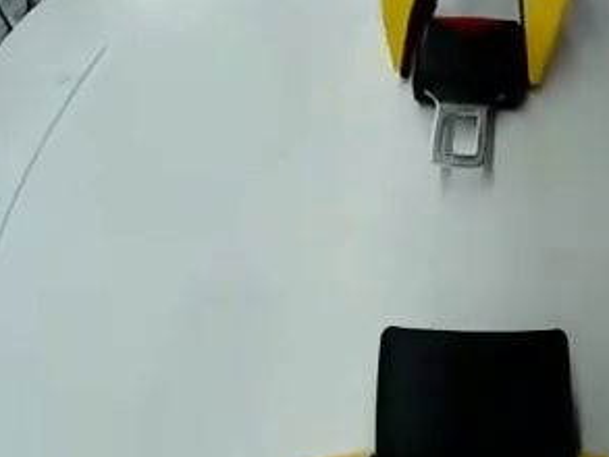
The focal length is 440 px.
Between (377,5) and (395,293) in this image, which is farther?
(377,5)

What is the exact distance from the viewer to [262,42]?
270 mm

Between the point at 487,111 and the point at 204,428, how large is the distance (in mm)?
172

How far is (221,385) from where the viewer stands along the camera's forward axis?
0.15 m

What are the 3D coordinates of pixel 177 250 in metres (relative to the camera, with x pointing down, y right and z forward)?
(0.009, -0.059, 0.195)

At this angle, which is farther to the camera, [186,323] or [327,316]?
[186,323]

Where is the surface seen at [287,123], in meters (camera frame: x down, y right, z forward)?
(-0.051, -0.010, 0.215)

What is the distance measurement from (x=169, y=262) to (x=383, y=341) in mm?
117

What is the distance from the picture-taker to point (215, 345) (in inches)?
6.44

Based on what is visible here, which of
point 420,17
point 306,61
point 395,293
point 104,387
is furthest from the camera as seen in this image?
point 306,61

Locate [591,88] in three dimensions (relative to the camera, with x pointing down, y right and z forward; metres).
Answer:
(-0.071, 0.132, 0.170)

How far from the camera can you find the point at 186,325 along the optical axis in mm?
173

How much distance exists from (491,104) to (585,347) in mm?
112

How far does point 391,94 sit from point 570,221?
0.11 meters

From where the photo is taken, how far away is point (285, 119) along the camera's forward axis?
21.8cm

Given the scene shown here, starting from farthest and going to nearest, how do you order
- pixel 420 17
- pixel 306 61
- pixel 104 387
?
1. pixel 306 61
2. pixel 420 17
3. pixel 104 387

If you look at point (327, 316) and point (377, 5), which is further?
point (377, 5)

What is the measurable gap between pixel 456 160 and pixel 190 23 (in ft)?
0.88

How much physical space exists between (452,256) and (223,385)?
9.6 cm

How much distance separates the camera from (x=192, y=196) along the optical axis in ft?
0.69

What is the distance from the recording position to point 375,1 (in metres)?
0.26

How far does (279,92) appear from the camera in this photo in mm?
232

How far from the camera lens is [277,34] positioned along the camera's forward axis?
0.27 meters
